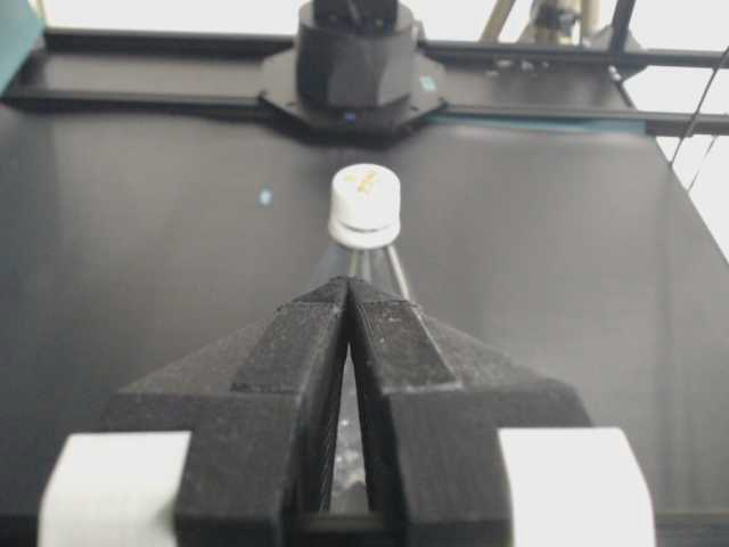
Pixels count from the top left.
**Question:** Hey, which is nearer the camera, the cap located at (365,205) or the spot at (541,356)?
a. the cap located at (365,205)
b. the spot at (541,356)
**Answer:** a

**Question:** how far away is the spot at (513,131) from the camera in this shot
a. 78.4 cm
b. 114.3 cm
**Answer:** a

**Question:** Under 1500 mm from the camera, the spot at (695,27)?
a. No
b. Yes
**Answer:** b

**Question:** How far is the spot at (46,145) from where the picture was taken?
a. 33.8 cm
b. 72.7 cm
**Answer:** b

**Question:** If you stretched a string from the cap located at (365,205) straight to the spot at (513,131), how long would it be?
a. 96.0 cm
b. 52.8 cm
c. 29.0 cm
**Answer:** b

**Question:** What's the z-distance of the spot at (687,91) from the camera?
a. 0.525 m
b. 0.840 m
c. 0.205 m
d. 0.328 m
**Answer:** b

